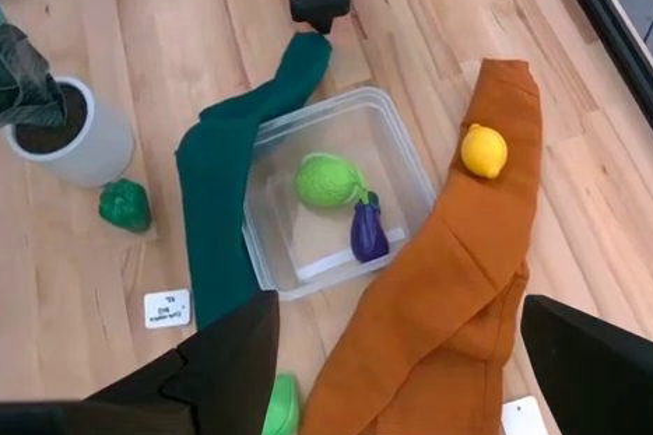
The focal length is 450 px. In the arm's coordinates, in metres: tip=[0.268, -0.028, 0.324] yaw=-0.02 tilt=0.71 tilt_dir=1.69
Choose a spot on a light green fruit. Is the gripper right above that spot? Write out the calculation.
Light green fruit: pixel (326, 179)
Going straight down, the gripper lands at: (406, 375)
Offset right in the image: about -0.070 m
Offset up in the image: about 0.177 m
Image right, in the arm's axes = (cos(yaw), sin(yaw)) = (cos(-0.02), sin(-0.02)) = (1.000, -0.020)
Image up, in the arm's axes = (-sin(yaw), cos(yaw)) = (0.020, 1.000)
Move = offset right * image right + offset up * image up = -0.070 * (1.000, -0.020) + 0.177 * (0.020, 1.000) = (-0.066, 0.178) m
New position = tip + move = (0.268, -0.028) + (-0.066, 0.178) = (0.202, 0.150) m
Distance to move = sqrt((-0.066)^2 + 0.178^2) = 0.190 m
Lined up (within 0.02 m)? 0.190 >= 0.02, so no
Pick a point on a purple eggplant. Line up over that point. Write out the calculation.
Purple eggplant: pixel (368, 228)
Going straight down, the gripper lands at: (406, 375)
Offset right in the image: about -0.032 m
Offset up in the image: about 0.131 m
Image right, in the arm's axes = (cos(yaw), sin(yaw)) = (cos(-0.02), sin(-0.02)) = (1.000, -0.020)
Image up, in the arm's axes = (-sin(yaw), cos(yaw)) = (0.020, 1.000)
Move = offset right * image right + offset up * image up = -0.032 * (1.000, -0.020) + 0.131 * (0.020, 1.000) = (-0.029, 0.132) m
New position = tip + move = (0.268, -0.028) + (-0.029, 0.132) = (0.239, 0.104) m
Distance to move = sqrt((-0.029)^2 + 0.132^2) = 0.135 m
Lined up before the move (within 0.02 m)? 0.135 >= 0.02, so no
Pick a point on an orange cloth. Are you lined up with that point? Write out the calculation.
Orange cloth: pixel (456, 316)
Going straight down, the gripper lands at: (406, 375)
Offset right in the image: about 0.044 m
Offset up in the image: about 0.046 m
Image right, in the arm's axes = (cos(yaw), sin(yaw)) = (cos(-0.02), sin(-0.02)) = (1.000, -0.020)
Image up, in the arm's axes = (-sin(yaw), cos(yaw)) = (0.020, 1.000)
Move = offset right * image right + offset up * image up = 0.044 * (1.000, -0.020) + 0.046 * (0.020, 1.000) = (0.045, 0.045) m
New position = tip + move = (0.268, -0.028) + (0.045, 0.045) = (0.313, 0.017) m
Distance to move = sqrt(0.045^2 + 0.045^2) = 0.064 m
Lined up (within 0.02 m)? 0.064 >= 0.02, so no
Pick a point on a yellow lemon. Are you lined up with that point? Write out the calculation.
Yellow lemon: pixel (483, 151)
Going straight down, the gripper lands at: (406, 375)
Offset right in the image: about 0.081 m
Offset up in the image: about 0.206 m
Image right, in the arm's axes = (cos(yaw), sin(yaw)) = (cos(-0.02), sin(-0.02)) = (1.000, -0.020)
Image up, in the arm's axes = (-sin(yaw), cos(yaw)) = (0.020, 1.000)
Move = offset right * image right + offset up * image up = 0.081 * (1.000, -0.020) + 0.206 * (0.020, 1.000) = (0.085, 0.204) m
New position = tip + move = (0.268, -0.028) + (0.085, 0.204) = (0.353, 0.176) m
Distance to move = sqrt(0.085^2 + 0.204^2) = 0.221 m
Lined up (within 0.02 m)? 0.221 >= 0.02, so no
